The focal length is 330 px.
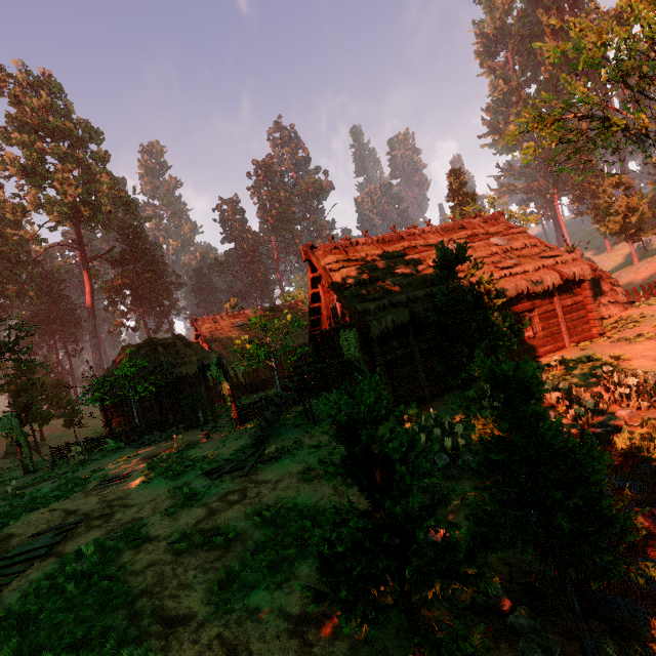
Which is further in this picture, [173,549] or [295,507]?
[295,507]

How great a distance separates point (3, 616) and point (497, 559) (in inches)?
361

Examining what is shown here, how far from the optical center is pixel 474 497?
7.63 meters

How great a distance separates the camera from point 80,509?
411 inches

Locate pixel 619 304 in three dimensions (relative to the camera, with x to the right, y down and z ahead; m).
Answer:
(15.20, -1.20, 17.09)

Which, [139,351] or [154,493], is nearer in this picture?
[154,493]

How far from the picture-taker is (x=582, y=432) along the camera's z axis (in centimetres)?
950

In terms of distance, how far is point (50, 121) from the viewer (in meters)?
49.9

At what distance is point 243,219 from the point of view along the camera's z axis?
74000mm

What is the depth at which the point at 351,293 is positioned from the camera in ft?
44.6

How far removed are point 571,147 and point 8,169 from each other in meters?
93.4

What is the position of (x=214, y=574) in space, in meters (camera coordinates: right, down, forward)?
(-2.17, 4.72, 6.28)

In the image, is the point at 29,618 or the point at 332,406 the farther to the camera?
the point at 29,618

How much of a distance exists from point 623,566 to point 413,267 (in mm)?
13136

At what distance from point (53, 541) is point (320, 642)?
843 cm

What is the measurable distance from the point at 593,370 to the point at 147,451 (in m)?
20.2

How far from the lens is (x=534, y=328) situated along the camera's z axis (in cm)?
1526

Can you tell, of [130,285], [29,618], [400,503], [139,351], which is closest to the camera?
[400,503]

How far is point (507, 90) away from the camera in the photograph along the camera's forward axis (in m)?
71.5

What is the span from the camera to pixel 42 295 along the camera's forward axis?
5497cm

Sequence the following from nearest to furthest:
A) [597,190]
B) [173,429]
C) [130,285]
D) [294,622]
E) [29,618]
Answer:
1. [294,622]
2. [29,618]
3. [173,429]
4. [130,285]
5. [597,190]

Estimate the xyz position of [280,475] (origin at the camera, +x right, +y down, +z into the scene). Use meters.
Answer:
(-1.42, 4.39, 9.80)

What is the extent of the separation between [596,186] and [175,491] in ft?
257
